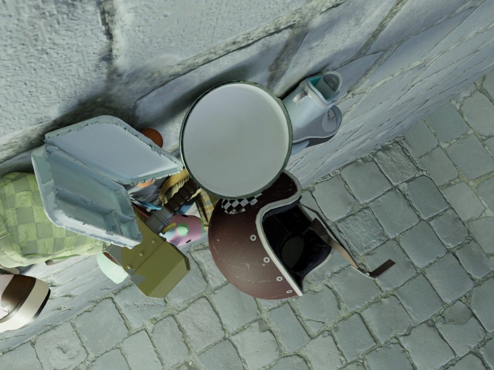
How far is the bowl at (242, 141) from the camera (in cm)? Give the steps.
Edges: (235, 81), (235, 199)
Actual size across the view ≈ 15.9 cm
Apparent size = 199 - 81 = 118 px
Focal length ≈ 470 px
Depth = focal length · actual size / apparent size = 470 · 15.9 / 118 = 63.3 cm
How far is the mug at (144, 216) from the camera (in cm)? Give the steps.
Edges: (142, 207), (110, 260)
Actual size across the view ≈ 12.3 cm
Apparent size = √((142 - 110)² + (260 - 207)²) = 62 px
Depth = focal length · actual size / apparent size = 470 · 12.3 / 62 = 93.2 cm
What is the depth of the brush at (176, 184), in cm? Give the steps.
Edges: (187, 170), (159, 199)
Actual size across the view ≈ 8.0 cm
Apparent size = √((187 - 159)² + (199 - 170)²) = 40 px
Depth = focal length · actual size / apparent size = 470 · 8.0 / 40 = 94.0 cm
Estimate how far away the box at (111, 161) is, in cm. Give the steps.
Edges: (34, 174), (141, 234)
Actual size across the view ≈ 14.3 cm
Apparent size = √((141 - 34)² + (234 - 174)²) = 123 px
Depth = focal length · actual size / apparent size = 470 · 14.3 / 123 = 54.6 cm
